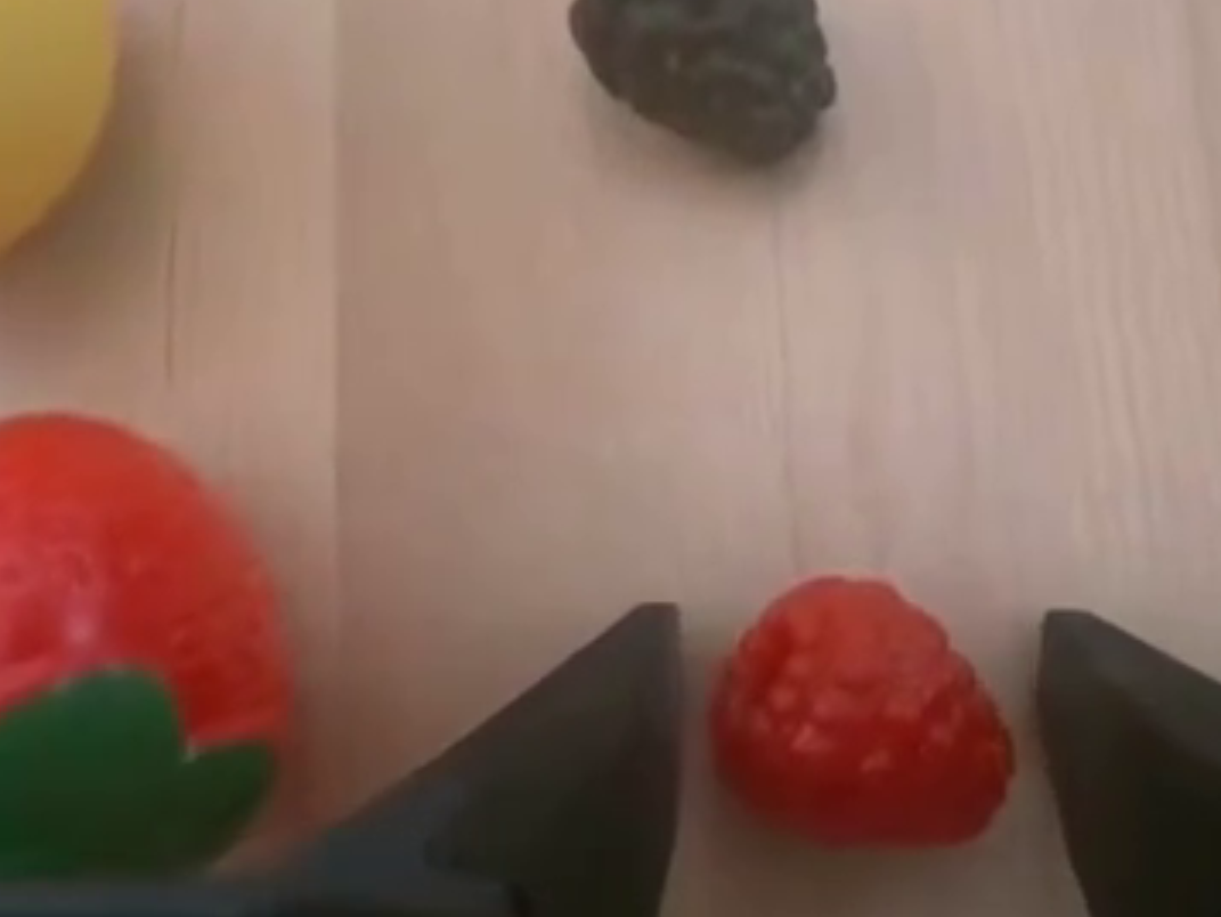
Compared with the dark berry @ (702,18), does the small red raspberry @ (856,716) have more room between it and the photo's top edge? yes
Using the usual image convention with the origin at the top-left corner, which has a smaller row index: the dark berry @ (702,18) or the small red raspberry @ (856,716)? the dark berry
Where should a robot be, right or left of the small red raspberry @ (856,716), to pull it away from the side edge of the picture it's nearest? left
